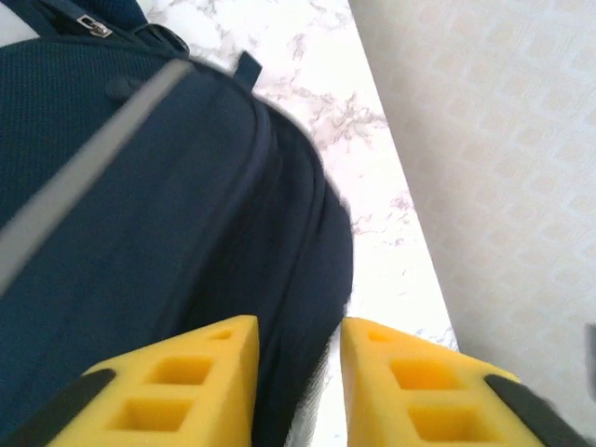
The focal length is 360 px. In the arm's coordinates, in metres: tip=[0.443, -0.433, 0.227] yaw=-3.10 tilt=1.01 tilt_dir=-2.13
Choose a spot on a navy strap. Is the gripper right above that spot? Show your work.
Navy strap: pixel (247, 74)
Spot straight below the gripper: (100, 322)
Gap right in the picture ≈ 0.096 m
Gap up in the picture ≈ 0.239 m
Picture right, in the arm's axes = (cos(yaw), sin(yaw)) = (cos(-3.10), sin(-3.10)) = (-0.999, -0.042)
Picture up, in the arm's axes = (-sin(yaw), cos(yaw)) = (0.042, -0.999)
Move = gap right * picture right + gap up * picture up = 0.096 * (-0.999, -0.042) + 0.239 * (0.042, -0.999) = (-0.086, -0.243) m
Target = tip + move = (0.443, -0.433) + (-0.086, -0.243) = (0.357, -0.676) m
Distance to move = sqrt((-0.086)^2 + (-0.243)^2) = 0.258 m
Lined up (within 0.02 m)? 0.258 >= 0.02, so no
